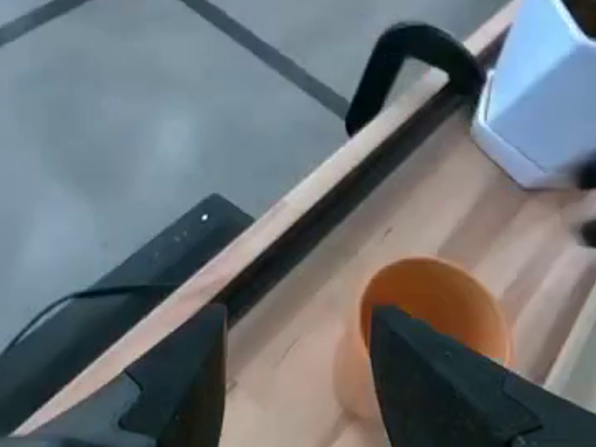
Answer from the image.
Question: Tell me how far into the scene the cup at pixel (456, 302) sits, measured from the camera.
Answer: ~28.6 centimeters

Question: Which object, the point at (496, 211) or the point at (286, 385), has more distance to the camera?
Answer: the point at (496, 211)

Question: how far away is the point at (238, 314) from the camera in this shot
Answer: ~35.5 centimeters

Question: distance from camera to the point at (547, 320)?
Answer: ~39.1 centimeters

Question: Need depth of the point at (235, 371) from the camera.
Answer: ~33.7 centimeters

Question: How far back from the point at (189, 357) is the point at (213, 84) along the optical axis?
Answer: ~157.3 centimeters

